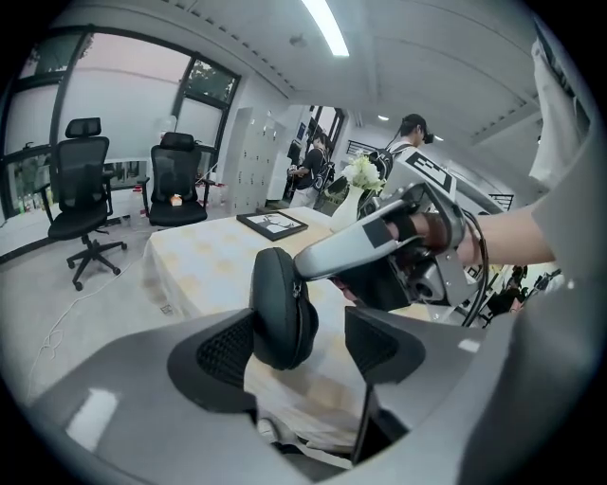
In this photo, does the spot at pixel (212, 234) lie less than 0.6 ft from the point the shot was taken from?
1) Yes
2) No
2
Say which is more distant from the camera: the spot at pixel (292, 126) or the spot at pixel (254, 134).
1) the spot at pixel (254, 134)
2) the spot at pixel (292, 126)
2
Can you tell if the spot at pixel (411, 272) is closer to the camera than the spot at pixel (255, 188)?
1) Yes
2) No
1
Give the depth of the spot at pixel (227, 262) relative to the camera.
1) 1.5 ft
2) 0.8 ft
2
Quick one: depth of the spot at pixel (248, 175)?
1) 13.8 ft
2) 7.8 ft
2
